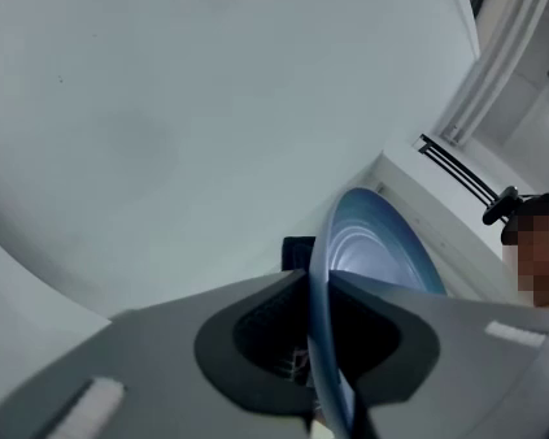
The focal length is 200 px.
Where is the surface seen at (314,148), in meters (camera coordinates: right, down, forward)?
(0.149, -0.268, 0.698)

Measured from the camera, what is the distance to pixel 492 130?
1829 mm

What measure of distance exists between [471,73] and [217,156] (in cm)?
367.0

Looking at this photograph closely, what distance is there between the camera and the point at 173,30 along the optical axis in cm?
20.0

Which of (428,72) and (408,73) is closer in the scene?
(408,73)

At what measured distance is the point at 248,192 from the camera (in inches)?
26.15

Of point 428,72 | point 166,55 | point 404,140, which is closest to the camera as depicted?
point 166,55

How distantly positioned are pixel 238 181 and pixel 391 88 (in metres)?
0.811

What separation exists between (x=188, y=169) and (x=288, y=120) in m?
0.294

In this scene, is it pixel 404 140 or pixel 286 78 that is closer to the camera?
pixel 286 78

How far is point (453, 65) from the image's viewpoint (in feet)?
2.971

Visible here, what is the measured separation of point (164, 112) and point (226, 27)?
183 millimetres

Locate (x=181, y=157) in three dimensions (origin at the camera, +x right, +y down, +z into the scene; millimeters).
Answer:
(-205, -125, 400)

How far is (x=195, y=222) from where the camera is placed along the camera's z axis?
60.5cm

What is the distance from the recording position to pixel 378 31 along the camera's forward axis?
0.369m

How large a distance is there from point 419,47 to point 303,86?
748 millimetres

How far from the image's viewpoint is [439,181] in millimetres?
1150

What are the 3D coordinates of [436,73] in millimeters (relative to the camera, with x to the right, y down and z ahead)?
(1138, -1011, 837)

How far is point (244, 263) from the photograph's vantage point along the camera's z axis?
3.843 feet

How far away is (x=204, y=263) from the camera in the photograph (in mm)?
844

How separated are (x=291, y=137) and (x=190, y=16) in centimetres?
42.2

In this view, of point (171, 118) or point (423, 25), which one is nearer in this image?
point (171, 118)

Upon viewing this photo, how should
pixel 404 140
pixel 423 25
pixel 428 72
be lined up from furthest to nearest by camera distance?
pixel 404 140
pixel 428 72
pixel 423 25
